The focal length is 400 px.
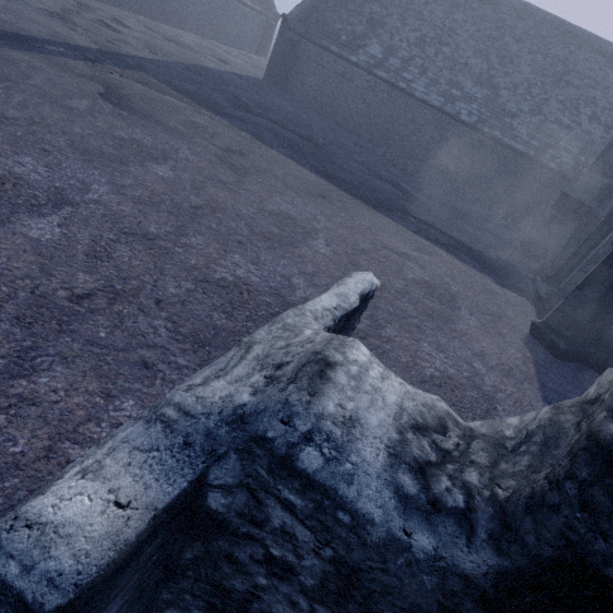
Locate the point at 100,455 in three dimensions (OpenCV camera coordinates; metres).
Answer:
(-0.68, 0.50, 1.29)

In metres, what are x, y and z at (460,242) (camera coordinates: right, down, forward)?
(4.93, -2.01, 13.24)

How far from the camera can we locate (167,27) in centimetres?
2503

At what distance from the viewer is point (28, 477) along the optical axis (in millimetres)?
2630

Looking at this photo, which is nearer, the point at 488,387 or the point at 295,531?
the point at 295,531

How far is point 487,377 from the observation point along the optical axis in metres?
6.60

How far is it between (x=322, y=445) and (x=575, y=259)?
1347cm

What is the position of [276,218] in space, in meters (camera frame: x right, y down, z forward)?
(-0.62, -1.74, 8.23)

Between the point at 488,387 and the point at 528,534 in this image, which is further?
the point at 488,387

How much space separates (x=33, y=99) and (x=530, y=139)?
21356 mm

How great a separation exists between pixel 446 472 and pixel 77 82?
1170 cm

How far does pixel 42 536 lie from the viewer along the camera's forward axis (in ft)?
3.36

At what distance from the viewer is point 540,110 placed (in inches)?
848

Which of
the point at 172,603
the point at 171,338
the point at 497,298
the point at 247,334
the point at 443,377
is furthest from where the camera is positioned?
the point at 497,298

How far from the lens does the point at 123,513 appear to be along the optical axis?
1164 mm

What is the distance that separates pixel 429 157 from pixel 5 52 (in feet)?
62.3

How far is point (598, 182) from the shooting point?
45.0 feet

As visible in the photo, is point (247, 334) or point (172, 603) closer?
point (172, 603)

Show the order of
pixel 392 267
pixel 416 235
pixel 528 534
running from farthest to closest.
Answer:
pixel 416 235 > pixel 392 267 > pixel 528 534

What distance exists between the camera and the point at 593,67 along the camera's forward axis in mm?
22781

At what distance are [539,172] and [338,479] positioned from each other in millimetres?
23712

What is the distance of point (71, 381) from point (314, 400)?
9.12 feet

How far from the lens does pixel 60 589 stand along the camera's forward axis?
98cm
